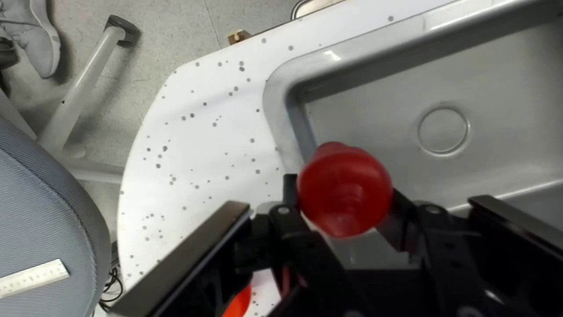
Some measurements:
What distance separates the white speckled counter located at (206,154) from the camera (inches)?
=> 8.9 inches.
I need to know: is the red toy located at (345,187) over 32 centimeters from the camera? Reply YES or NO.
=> NO.
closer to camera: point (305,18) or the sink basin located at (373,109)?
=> Point (305,18).
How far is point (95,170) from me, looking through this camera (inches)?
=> 26.5 inches.
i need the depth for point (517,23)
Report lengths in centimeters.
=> 23.0 centimeters.
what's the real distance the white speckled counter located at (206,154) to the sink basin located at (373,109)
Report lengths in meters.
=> 0.142 meters.
